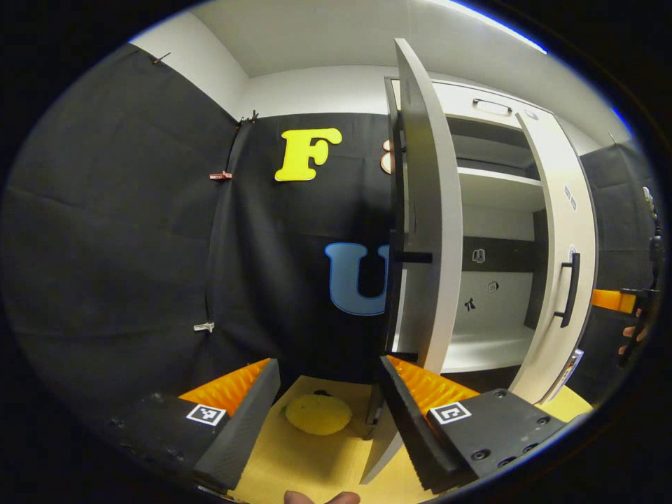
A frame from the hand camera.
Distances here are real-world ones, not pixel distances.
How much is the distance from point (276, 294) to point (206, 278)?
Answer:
30.0 cm
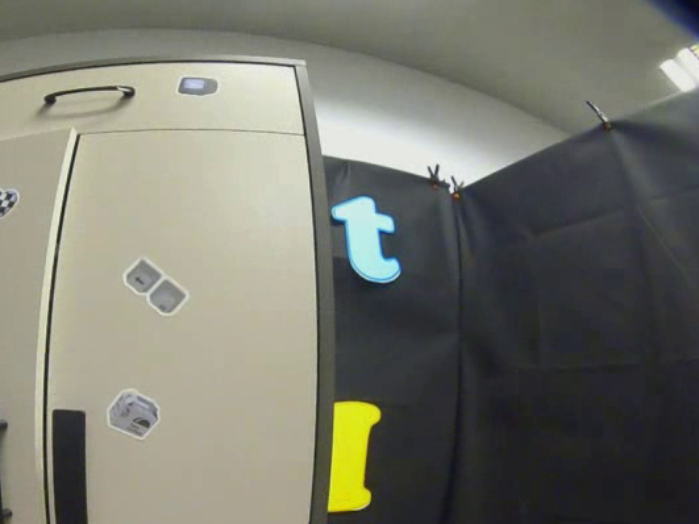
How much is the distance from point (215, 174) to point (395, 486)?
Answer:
94.1 cm
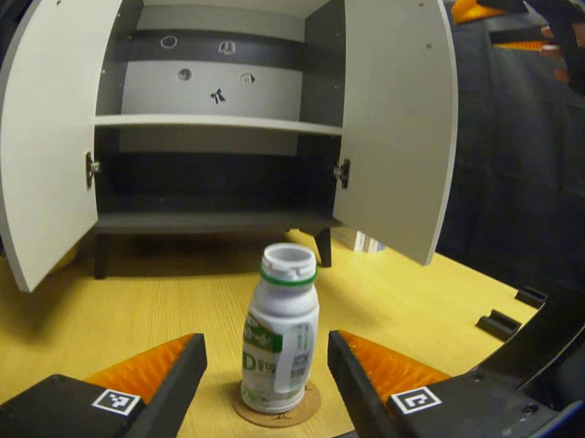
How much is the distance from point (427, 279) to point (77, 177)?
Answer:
70.0 cm
